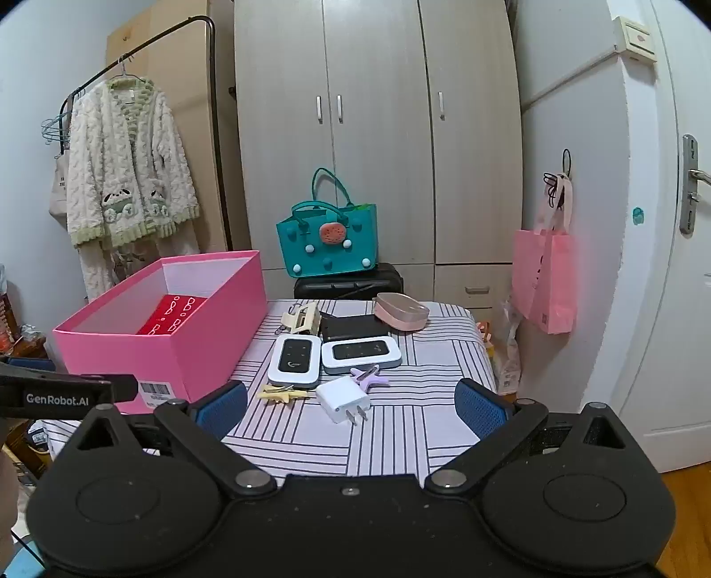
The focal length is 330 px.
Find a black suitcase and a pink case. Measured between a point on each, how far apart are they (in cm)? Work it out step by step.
Black suitcase: at (349, 283), depth ≈ 107.5 cm
Pink case: at (400, 312), depth ≈ 46.6 cm
Offset in the image plane ≈ 11.2 cm
Depth offset = 107.5 − 46.6 = 60.9 cm
Total distance = √(offset in the image plane² + depth offset²) = √(11.2² + 60.9²) = 61.9 cm
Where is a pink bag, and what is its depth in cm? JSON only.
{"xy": [545, 279], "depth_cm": 78.5}
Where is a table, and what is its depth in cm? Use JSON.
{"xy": [400, 426], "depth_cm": 31.7}
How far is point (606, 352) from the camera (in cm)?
59.4
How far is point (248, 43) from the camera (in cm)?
93.4
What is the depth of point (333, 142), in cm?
109.2
